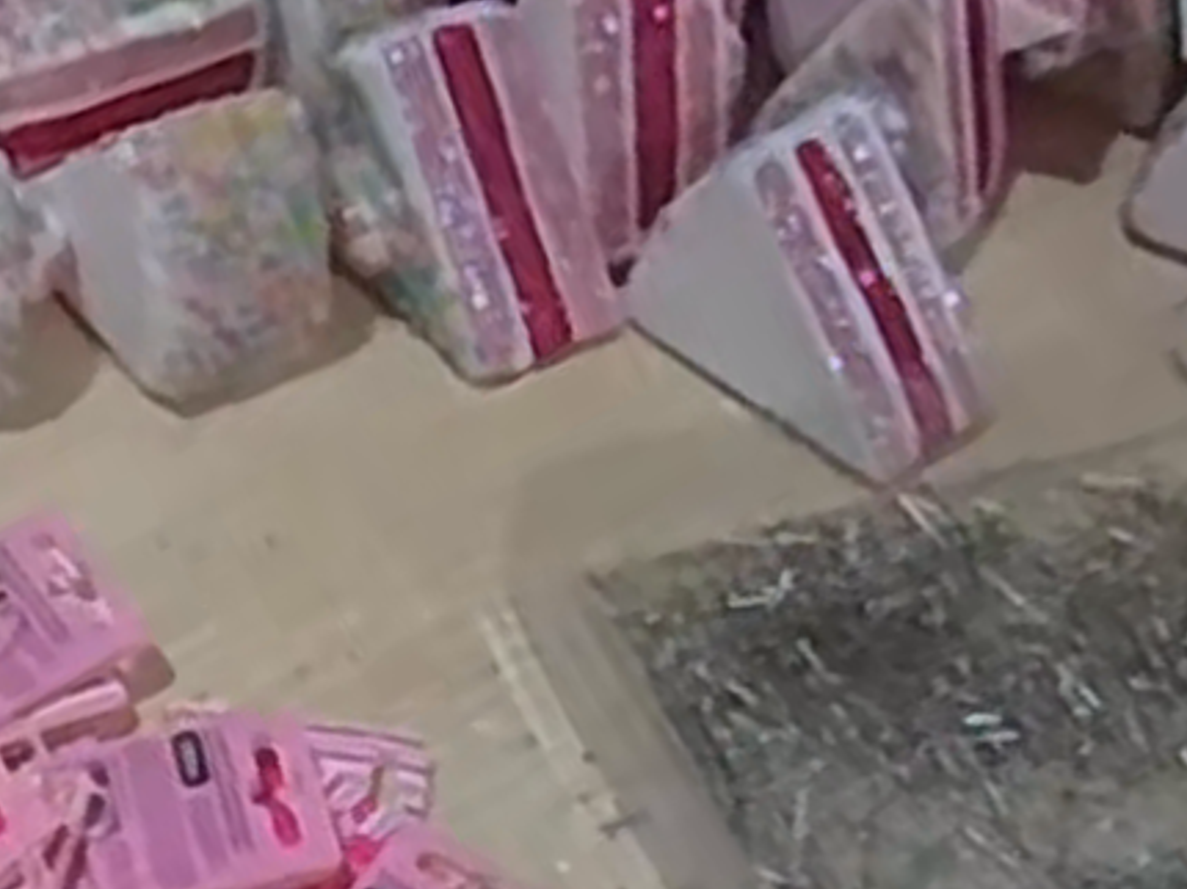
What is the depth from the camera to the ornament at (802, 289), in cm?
54.1
